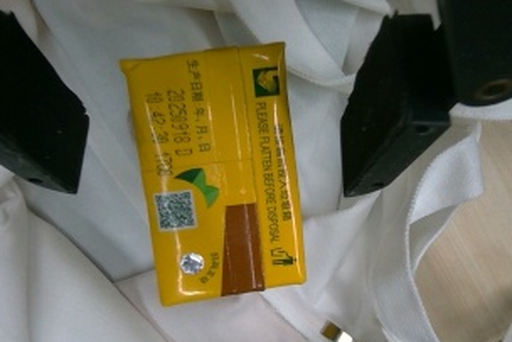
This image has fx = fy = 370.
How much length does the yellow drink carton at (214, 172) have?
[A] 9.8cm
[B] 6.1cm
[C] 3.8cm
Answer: B
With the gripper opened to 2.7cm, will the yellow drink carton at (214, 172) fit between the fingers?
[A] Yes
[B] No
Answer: B
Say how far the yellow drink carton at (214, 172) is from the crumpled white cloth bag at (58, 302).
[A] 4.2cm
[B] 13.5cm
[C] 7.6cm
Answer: B
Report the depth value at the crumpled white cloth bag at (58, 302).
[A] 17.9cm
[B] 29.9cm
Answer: A
